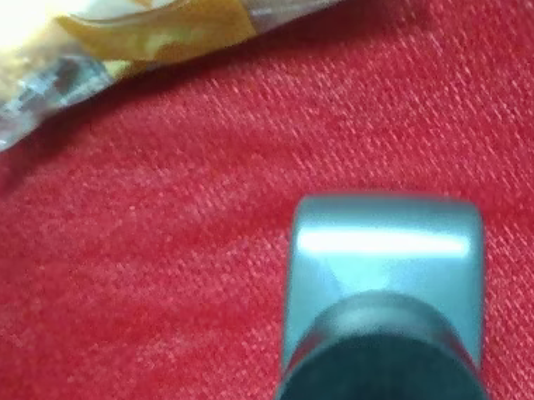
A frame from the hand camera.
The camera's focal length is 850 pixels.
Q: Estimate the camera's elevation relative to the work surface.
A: 9.6 inches
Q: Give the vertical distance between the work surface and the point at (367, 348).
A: 5.3 inches
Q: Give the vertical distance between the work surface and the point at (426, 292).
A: 4.0 inches
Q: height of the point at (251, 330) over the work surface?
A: 0.0 inches
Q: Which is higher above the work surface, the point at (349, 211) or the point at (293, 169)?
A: the point at (349, 211)
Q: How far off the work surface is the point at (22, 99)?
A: 0.7 inches
